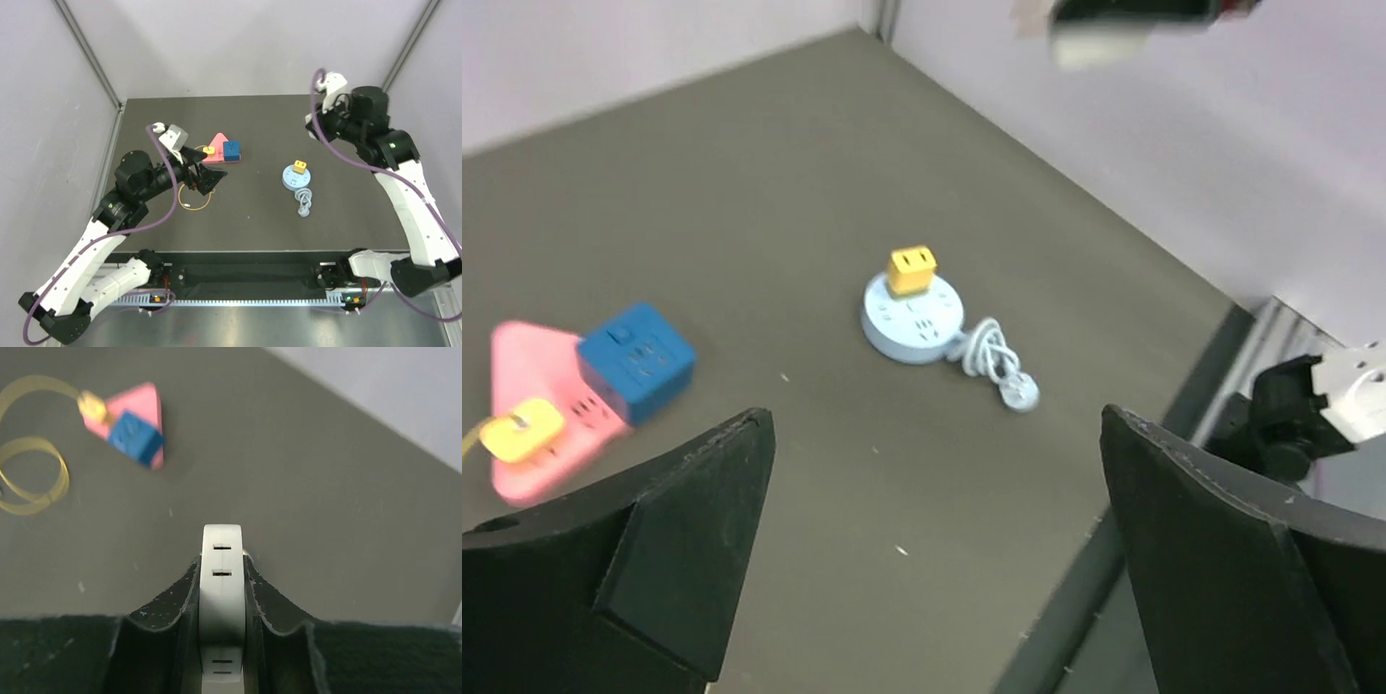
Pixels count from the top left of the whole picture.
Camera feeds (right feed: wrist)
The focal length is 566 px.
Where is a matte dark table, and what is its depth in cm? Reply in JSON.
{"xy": [825, 202], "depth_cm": 65.5}
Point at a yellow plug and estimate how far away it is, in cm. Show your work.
Position in the image: (521, 431)
Endpoints: (512, 409), (534, 453)
Size in the image = sqrt((534 - 512)^2 + (453 - 409)^2) = 49 px
Actual size: about 3.2 cm
Depth = focal length * actual size / size in the image = 566 * 3.2 / 49 = 37.0 cm
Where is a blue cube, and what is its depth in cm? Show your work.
Position in the image: (636, 363)
Endpoints: (601, 326), (673, 398)
Size in the image = sqrt((673 - 601)^2 + (398 - 326)^2) = 102 px
Actual size: about 7.5 cm
Depth = focal length * actual size / size in the image = 566 * 7.5 / 102 = 41.6 cm
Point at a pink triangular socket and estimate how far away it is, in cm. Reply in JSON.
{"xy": [526, 357], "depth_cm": 41.9}
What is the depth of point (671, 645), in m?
0.094
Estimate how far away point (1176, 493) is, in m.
0.100
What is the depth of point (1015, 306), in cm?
64.3
